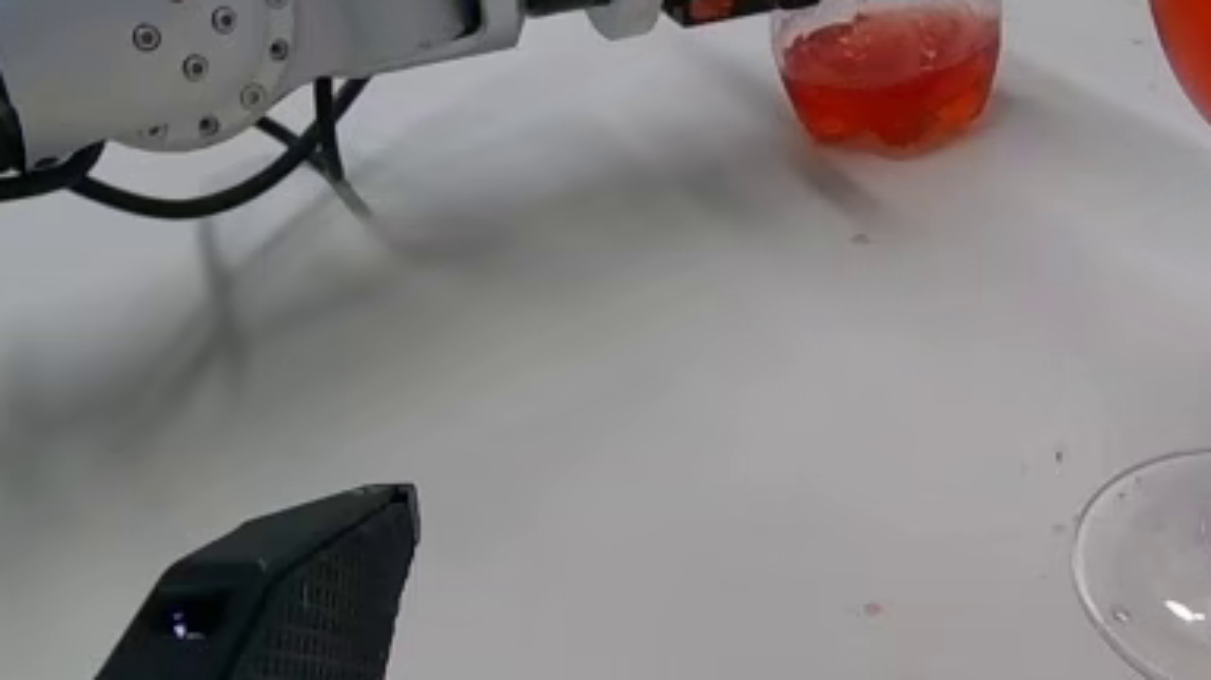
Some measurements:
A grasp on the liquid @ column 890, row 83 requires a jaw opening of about 1.7 in.
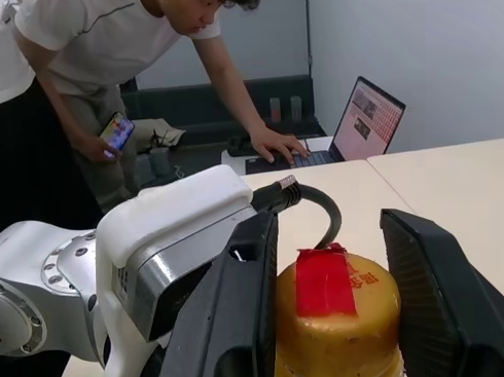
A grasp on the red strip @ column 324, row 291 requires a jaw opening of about 0.4 in.
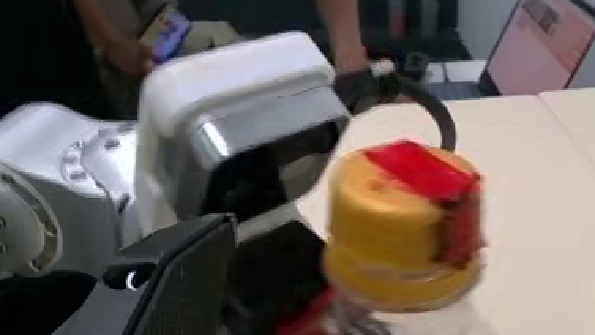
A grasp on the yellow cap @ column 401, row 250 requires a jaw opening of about 1.1 in.
